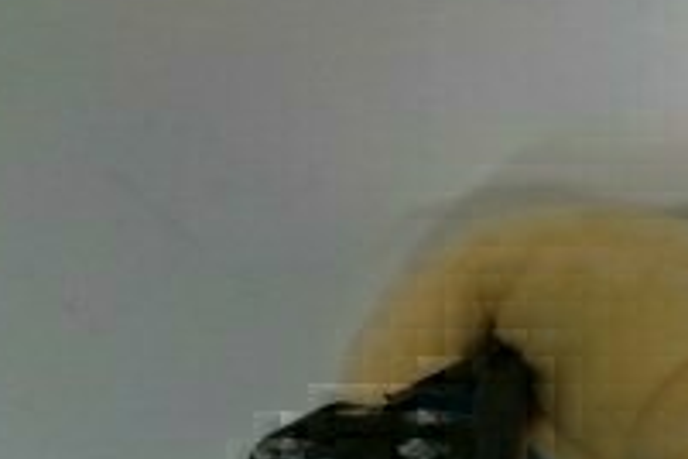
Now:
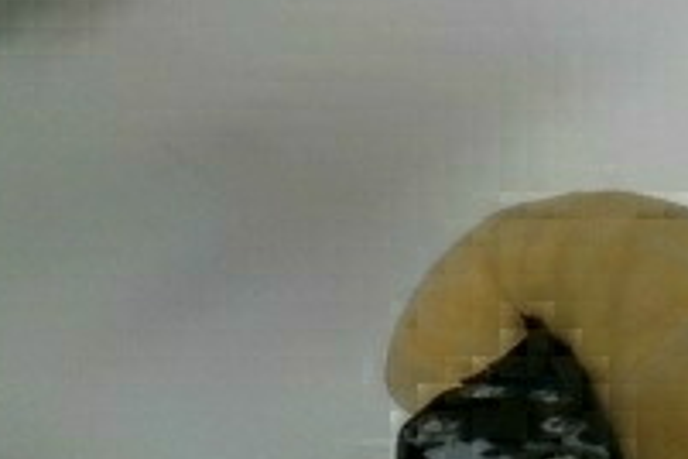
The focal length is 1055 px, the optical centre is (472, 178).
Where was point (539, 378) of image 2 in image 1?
on the gripper
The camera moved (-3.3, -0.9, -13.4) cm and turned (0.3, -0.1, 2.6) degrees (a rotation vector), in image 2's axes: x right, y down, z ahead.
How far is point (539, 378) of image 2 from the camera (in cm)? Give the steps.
Match in image 1: it moves with the camera, so can't triangulate
Depth by eye ≈ 13.9 cm
